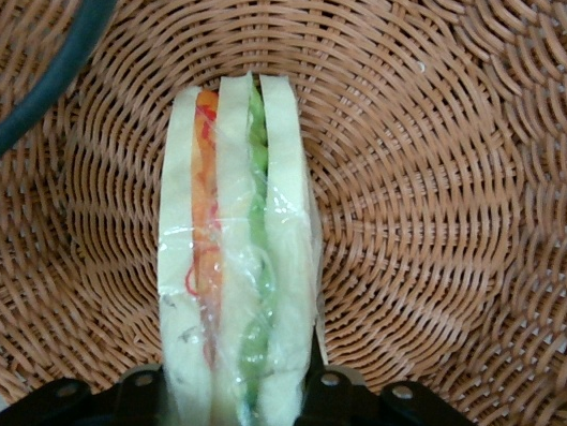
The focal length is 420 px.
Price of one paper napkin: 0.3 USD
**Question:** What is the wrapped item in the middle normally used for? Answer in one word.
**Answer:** Eating

**Question:** What depth does the camera see pixel x=254, y=357 at, in m? Return JSON.
**Answer:** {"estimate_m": 0.116}

**Question:** Tell me how far into the scene pixel x=367, y=28 sits, measured from the camera. I need it in m. Return JSON.
**Answer:** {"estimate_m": 0.166}

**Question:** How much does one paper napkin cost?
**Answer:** 0.3 USD

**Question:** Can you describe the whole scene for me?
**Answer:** A sandwich in clear plastic wrap is held upright between the black jaws of a gripper, with orange and green fillings showing between slices of white bread. Behind it is a brown woven wicker surface that looks like the inside of a basket. A dark, curved tube-like piece crosses the upper left corner.

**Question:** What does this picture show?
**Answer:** A plastic-wrapped sandwich between black gripper jaws in front of a brown woven wicker basket.

**Question:** Given pixel x=379, y=9 and pixel x=95, y=192, return the one closer to the camera. Return JSON.
**Answer:** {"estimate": "pixel x=379, y=9"}

**Question:** How far is the sandwich at pixel x=235, y=292 from where the picture was taken, in m? Return JSON.
**Answer:** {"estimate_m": 0.119}

